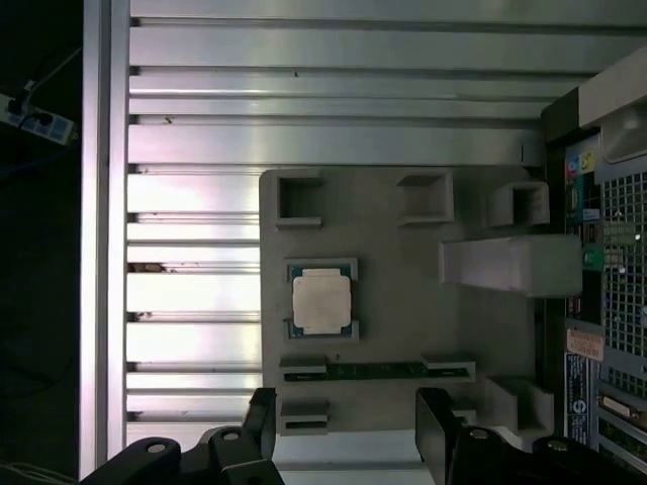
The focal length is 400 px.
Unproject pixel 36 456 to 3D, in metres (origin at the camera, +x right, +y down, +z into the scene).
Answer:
(-0.793, 0.579, 1.103)

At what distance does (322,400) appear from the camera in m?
0.313

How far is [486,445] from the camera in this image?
4.26 inches

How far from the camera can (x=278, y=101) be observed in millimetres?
322

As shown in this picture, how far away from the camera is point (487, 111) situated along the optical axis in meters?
0.324

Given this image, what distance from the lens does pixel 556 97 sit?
326 mm

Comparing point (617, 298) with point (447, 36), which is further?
point (447, 36)

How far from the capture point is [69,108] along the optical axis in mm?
1093

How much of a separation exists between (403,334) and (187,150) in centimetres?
22.6

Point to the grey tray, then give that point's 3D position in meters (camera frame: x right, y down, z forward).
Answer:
(403,262), at (0.064, 0.011, 0.315)

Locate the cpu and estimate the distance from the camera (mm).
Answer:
[321, 300], 299 mm

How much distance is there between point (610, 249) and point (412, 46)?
0.211 metres

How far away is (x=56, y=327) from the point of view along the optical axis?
1.094 m

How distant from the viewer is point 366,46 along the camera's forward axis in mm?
323

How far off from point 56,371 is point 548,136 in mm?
1280

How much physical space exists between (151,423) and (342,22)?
358mm

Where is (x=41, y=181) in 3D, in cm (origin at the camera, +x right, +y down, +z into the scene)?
(-76.8, -18.4, 108.7)

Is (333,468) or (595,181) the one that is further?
(333,468)

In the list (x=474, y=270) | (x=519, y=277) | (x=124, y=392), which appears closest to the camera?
(x=519, y=277)
